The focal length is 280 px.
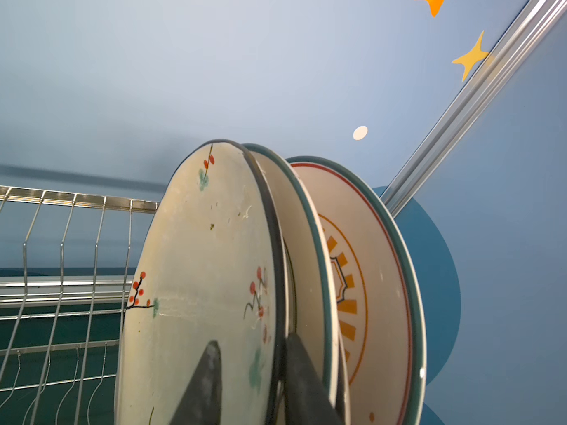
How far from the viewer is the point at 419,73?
0.449 m

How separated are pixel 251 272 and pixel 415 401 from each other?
86mm

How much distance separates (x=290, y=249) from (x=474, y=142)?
0.533 metres

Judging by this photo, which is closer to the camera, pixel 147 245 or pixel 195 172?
pixel 195 172

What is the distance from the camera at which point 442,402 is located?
535 mm

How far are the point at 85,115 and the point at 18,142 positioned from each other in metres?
0.085

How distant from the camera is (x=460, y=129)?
1.736ft

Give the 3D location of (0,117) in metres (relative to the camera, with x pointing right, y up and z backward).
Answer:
(-0.314, 0.098, -0.261)

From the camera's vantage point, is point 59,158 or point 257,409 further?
point 59,158

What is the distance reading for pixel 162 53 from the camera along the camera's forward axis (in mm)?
289

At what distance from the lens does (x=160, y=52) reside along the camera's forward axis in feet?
0.944

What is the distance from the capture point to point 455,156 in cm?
54.1

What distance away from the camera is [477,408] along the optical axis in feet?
1.621

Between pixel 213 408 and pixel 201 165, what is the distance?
0.140m

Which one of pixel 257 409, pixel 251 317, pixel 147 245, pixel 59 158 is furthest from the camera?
pixel 59 158

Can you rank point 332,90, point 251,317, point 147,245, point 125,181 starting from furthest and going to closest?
point 332,90 > point 125,181 > point 147,245 > point 251,317

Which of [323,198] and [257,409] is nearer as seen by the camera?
[257,409]

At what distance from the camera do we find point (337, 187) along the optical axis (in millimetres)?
175

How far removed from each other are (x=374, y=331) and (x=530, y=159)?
1.484ft

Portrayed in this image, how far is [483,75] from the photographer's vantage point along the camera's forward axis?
1.606ft

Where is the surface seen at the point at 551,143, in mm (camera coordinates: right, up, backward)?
(367, 91, -442)

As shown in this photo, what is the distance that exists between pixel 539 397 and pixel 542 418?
0.023 metres

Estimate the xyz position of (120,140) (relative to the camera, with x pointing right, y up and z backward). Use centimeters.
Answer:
(-21.3, 8.8, -33.2)
